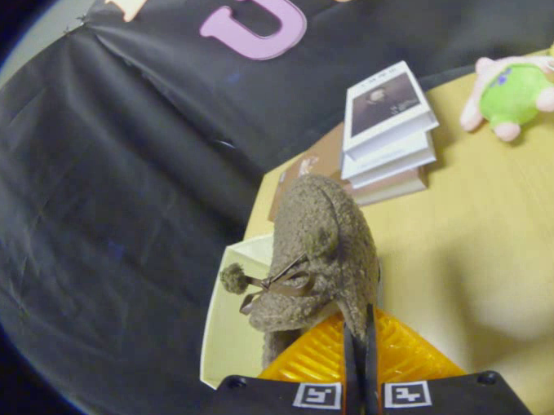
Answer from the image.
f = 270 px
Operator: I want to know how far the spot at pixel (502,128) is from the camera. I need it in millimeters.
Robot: It's about 280 millimeters away.
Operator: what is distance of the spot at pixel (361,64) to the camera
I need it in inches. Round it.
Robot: The spot at pixel (361,64) sits about 26 inches away.
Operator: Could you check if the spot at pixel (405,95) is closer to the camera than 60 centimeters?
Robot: yes
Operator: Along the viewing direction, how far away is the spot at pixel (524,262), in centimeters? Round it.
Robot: Looks like 21 centimeters.
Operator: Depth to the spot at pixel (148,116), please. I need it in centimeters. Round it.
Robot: I'd say 92 centimeters.
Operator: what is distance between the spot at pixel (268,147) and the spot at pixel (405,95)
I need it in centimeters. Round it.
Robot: I'd say 72 centimeters.
